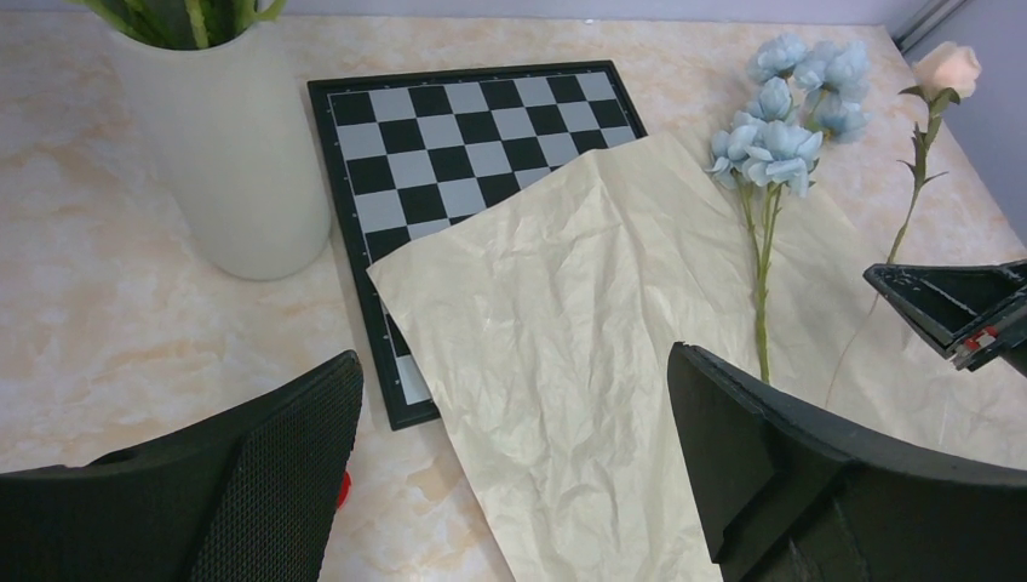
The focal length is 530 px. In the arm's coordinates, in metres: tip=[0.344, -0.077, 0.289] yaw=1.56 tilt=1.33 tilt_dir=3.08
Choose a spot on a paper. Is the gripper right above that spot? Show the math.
Paper: pixel (544, 300)
Spot straight below the gripper: (439, 474)
Error right in the picture: about 0.071 m
Error up in the picture: about 0.131 m
Picture right, in the arm's axes = (cos(yaw), sin(yaw)) = (cos(1.56), sin(1.56)) = (0.011, 1.000)
Picture up, in the arm's axes = (-sin(yaw), cos(yaw)) = (-1.000, 0.011)
Move = error right * picture right + error up * picture up = 0.071 * (0.011, 1.000) + 0.131 * (-1.000, 0.011) = (-0.130, 0.072) m
New position = tip + move = (0.344, -0.077) + (-0.130, 0.072) = (0.214, -0.005) m
Length of the move = sqrt((-0.130)^2 + 0.072^2) = 0.149 m
Lined up (within 0.02 m)? 0.149 >= 0.02, so no
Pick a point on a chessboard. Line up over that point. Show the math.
Chessboard: pixel (443, 138)
Spot straight below the gripper: (439, 474)
Error right in the picture: about -0.020 m
Error up in the picture: about 0.285 m
Picture right, in the arm's axes = (cos(yaw), sin(yaw)) = (cos(1.56), sin(1.56)) = (0.011, 1.000)
Picture up, in the arm's axes = (-sin(yaw), cos(yaw)) = (-1.000, 0.011)
Move = error right * picture right + error up * picture up = -0.020 * (0.011, 1.000) + 0.285 * (-1.000, 0.011) = (-0.285, -0.017) m
New position = tip + move = (0.344, -0.077) + (-0.285, -0.017) = (0.059, -0.094) m
Length of the move = sqrt((-0.285)^2 + (-0.017)^2) = 0.286 m
Lined up before moving (within 0.02 m)? 0.286 >= 0.02, so no
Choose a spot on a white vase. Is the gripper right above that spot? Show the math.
White vase: pixel (216, 102)
Spot straight below the gripper: (439, 474)
Error right in the picture: about -0.133 m
Error up in the picture: about 0.140 m
Picture right, in the arm's axes = (cos(yaw), sin(yaw)) = (cos(1.56), sin(1.56)) = (0.011, 1.000)
Picture up, in the arm's axes = (-sin(yaw), cos(yaw)) = (-1.000, 0.011)
Move = error right * picture right + error up * picture up = -0.133 * (0.011, 1.000) + 0.140 * (-1.000, 0.011) = (-0.141, -0.131) m
New position = tip + move = (0.344, -0.077) + (-0.141, -0.131) = (0.203, -0.208) m
Length of the move = sqrt((-0.141)^2 + (-0.131)^2) = 0.192 m
Lined up (within 0.02 m)? 0.192 >= 0.02, so no
